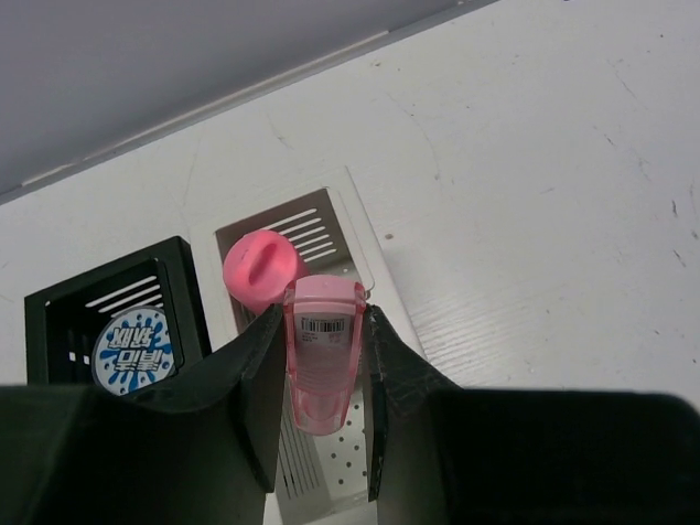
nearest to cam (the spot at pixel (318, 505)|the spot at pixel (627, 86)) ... The spot at pixel (318, 505).
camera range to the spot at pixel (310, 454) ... 294 millimetres.
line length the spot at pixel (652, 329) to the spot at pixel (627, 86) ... 233 millimetres.
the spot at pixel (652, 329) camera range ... 322 millimetres.
